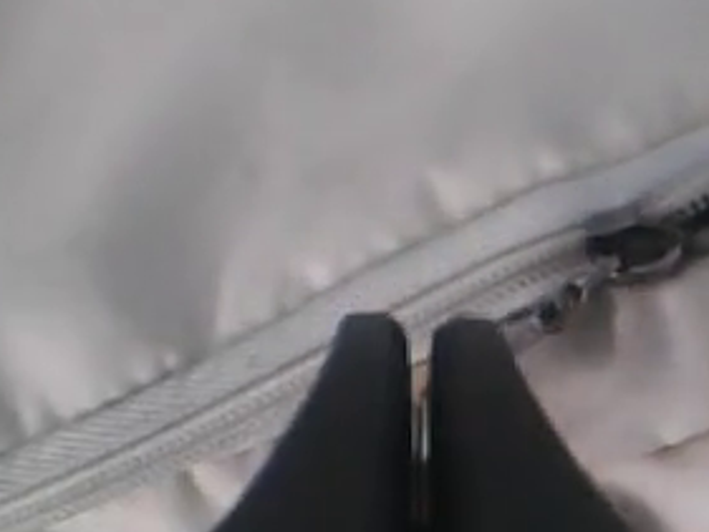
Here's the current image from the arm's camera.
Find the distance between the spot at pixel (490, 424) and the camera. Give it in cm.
9.6 cm

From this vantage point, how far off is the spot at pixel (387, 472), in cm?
9.1 cm

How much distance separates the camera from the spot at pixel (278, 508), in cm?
8.6 cm

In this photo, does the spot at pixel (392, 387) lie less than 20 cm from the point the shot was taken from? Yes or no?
yes

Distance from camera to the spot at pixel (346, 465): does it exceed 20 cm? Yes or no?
no

